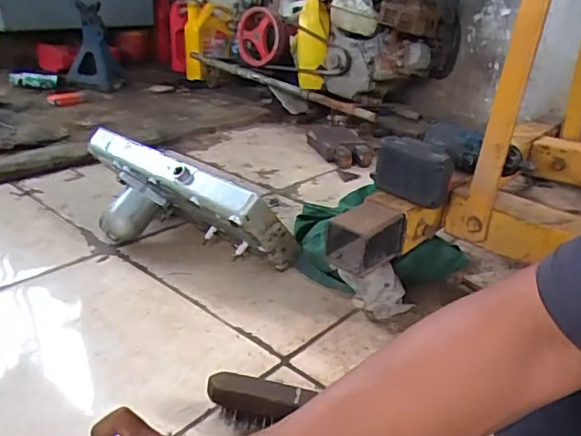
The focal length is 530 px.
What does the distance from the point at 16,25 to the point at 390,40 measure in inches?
45.88

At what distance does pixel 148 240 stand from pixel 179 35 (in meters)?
1.286

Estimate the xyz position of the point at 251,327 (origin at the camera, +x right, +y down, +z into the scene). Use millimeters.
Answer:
(-54, 153, 741)

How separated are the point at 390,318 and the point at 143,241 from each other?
0.453 metres

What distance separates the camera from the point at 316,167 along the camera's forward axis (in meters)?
1.342

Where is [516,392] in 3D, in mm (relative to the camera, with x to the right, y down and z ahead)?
(145, 112, 334)

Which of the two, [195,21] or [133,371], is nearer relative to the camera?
[133,371]

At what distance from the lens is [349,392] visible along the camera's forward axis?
14.72 inches

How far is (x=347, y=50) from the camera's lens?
1538 mm

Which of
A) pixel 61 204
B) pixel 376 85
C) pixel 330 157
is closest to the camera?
pixel 61 204

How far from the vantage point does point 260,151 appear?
1.397 m

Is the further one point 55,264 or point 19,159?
point 19,159

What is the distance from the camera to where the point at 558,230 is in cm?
70.5

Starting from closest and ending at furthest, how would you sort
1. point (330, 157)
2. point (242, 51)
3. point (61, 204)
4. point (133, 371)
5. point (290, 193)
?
point (133, 371)
point (61, 204)
point (290, 193)
point (330, 157)
point (242, 51)

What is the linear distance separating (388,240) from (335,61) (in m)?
0.981

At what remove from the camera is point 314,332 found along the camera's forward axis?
2.414 ft

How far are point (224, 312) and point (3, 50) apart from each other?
1.579 m

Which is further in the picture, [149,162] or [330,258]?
[149,162]

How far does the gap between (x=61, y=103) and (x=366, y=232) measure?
1265 millimetres

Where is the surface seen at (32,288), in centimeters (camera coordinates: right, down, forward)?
(-37.8, 10.4, 78.8)

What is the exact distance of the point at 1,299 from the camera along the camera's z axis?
775 millimetres

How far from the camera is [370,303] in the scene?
2.420 feet

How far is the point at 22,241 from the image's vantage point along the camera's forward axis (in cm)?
90.7
